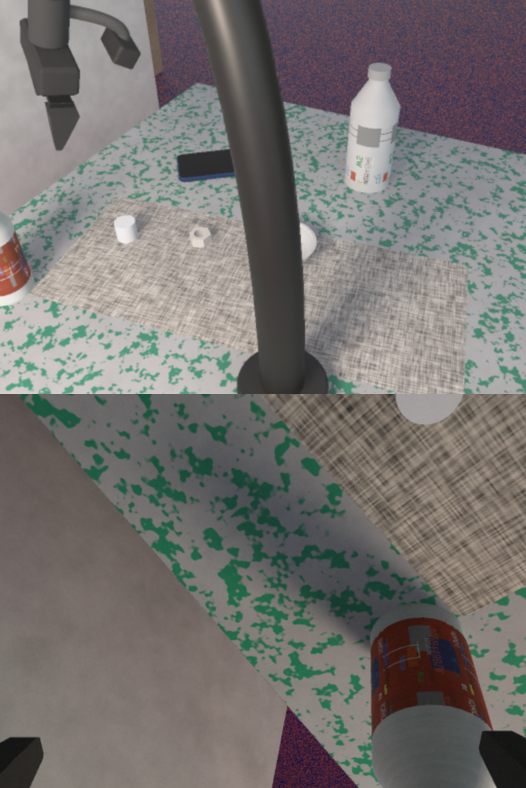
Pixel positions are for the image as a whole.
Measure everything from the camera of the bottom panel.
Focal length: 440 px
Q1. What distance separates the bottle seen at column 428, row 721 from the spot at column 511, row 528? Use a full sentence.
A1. As the crow flies, the bottle seen at column 428, row 721 to the spot at column 511, row 528 is 11.7 cm.

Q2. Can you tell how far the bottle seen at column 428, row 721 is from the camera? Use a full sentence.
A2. The range from the camera to the bottle seen at column 428, row 721 is 20.0 cm.

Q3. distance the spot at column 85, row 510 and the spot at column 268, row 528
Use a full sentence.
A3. The real-world distance between the spot at column 85, row 510 and the spot at column 268, row 528 is approximately 24.0 cm.

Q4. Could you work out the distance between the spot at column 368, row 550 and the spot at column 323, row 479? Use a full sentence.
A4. The direct distance between the spot at column 368, row 550 and the spot at column 323, row 479 works out to 5.1 cm.

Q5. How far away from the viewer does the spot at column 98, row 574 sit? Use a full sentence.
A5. The range from the camera to the spot at column 98, row 574 is 40.6 cm.

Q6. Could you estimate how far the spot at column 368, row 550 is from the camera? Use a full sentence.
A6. In camera coordinates, the spot at column 368, row 550 has a depth of 26.2 cm.

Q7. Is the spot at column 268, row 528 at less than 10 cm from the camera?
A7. no

